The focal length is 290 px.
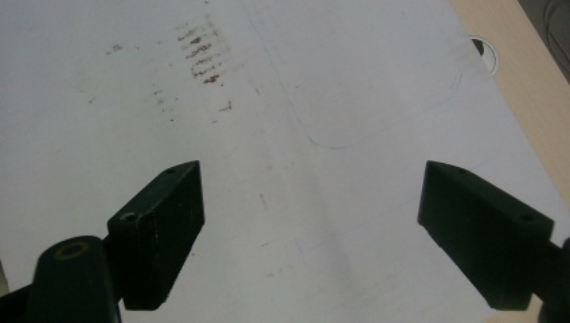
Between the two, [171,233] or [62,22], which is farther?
[62,22]

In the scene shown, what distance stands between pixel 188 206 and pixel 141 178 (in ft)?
0.691

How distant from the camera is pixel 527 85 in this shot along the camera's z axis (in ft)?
1.022

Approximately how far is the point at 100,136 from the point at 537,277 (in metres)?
0.318

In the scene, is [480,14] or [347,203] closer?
[347,203]

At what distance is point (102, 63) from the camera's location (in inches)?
11.32

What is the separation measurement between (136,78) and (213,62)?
0.077 meters

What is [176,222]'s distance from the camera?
0.264 ft

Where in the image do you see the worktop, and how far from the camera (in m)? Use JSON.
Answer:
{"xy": [281, 135], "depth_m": 0.280}

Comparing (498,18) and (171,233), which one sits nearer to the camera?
(171,233)

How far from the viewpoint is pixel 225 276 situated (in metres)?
0.261

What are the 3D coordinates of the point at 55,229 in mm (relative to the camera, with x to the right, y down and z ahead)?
(-208, 61, 264)

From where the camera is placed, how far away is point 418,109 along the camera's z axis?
0.288 meters

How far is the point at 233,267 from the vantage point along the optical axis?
0.262 m

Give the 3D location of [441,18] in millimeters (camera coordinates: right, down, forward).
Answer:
(165, -150, 302)

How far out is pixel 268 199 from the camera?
27.1 centimetres

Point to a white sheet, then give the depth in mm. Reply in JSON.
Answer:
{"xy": [100, 155], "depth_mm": 274}

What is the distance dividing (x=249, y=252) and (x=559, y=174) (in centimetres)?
32.2

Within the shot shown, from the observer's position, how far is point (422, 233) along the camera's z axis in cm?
27.1
